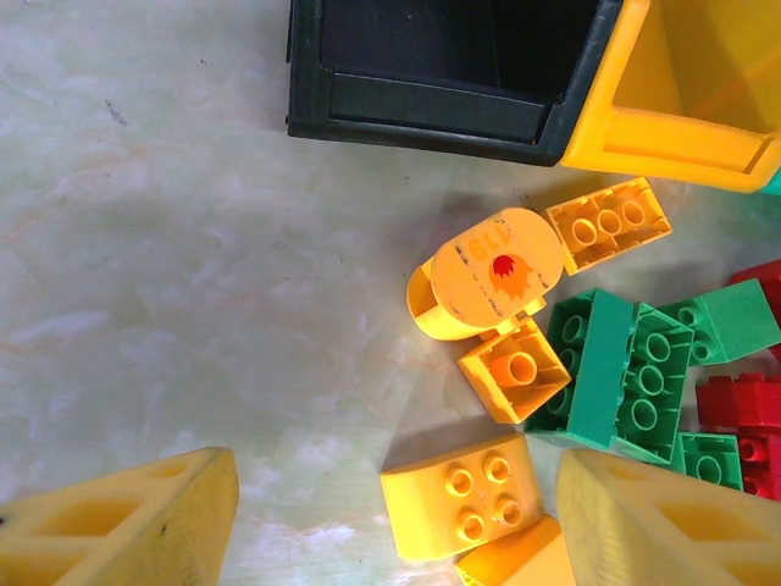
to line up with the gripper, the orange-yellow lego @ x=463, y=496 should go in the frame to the left.
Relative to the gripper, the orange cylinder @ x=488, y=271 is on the right.
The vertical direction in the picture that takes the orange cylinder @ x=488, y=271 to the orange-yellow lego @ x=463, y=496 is down.
